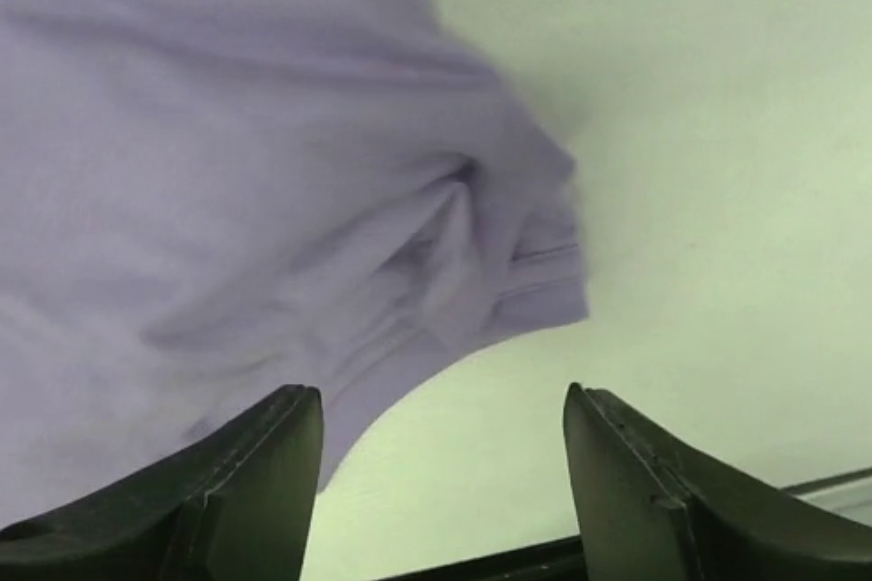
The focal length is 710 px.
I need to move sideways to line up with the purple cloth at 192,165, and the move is 8 cm left.
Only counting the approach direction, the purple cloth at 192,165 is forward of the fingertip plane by 10 cm.
